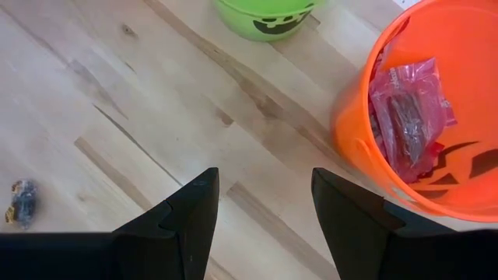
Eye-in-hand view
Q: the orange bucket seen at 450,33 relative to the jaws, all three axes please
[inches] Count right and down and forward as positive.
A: [5.7, -2.5, 4.4]
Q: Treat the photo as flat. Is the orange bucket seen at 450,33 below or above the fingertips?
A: above
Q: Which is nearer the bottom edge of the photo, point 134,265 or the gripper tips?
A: point 134,265
